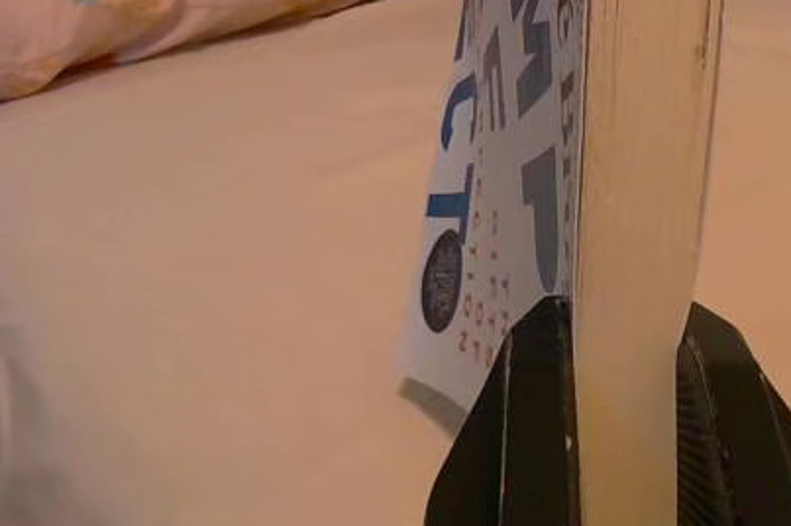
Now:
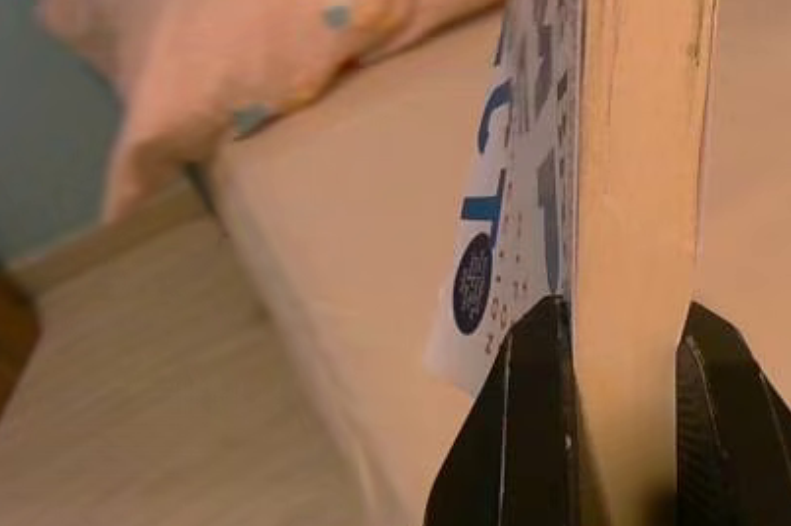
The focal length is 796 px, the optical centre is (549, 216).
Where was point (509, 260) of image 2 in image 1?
moved
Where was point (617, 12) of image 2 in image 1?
moved
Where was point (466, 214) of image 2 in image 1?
moved
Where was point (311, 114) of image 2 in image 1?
[41, 94]
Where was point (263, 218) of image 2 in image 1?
out of view
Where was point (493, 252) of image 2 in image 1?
moved
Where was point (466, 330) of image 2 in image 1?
moved
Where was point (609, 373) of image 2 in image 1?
moved
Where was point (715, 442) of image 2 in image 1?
on the gripper
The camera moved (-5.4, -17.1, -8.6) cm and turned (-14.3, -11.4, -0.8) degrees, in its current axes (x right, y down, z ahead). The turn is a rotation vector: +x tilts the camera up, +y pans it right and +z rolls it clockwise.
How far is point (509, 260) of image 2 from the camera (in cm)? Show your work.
Same point in image 1: it moved, so can't triangulate
Depth ≈ 15.2 cm
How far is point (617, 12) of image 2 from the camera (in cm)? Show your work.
Same point in image 1: it moved, so can't triangulate
Depth ≈ 8.1 cm
